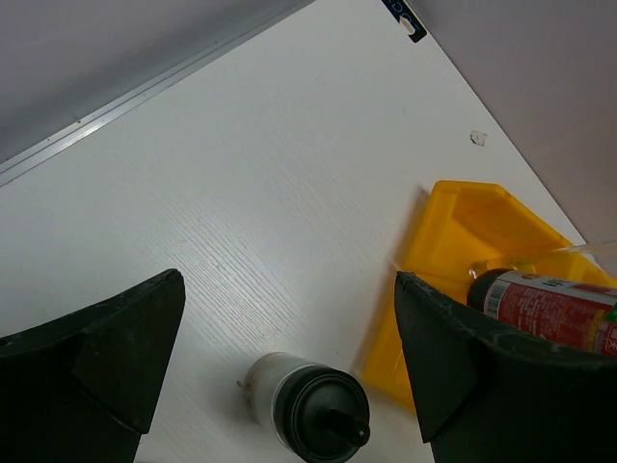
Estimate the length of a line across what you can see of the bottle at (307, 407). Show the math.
Real size: about 5.8 cm
Opposite edges: (282, 443), (334, 369)
Size in pixels = sqrt((334 - 282)^2 + (443 - 369)^2) = 90 px
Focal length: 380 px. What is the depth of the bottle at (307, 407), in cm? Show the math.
Distance from the camera = focal length * real size / size in pixels = 380 * 5.8 / 90 = 24.5 cm
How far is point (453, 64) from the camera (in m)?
0.526
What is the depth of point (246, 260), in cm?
35.9
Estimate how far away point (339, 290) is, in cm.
39.1
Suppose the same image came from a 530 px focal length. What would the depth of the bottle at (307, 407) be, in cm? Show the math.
Distance from the camera = focal length * real size / size in pixels = 530 * 5.8 / 90 = 34.2 cm
